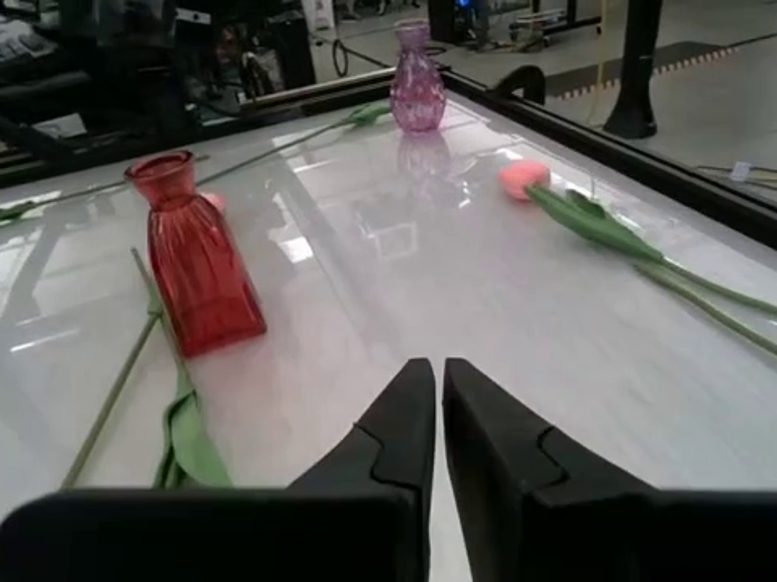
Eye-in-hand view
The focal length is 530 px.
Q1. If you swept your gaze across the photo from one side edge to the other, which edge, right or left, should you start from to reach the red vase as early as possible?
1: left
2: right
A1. 1: left

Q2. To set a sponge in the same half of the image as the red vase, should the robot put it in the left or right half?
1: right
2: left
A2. 2: left

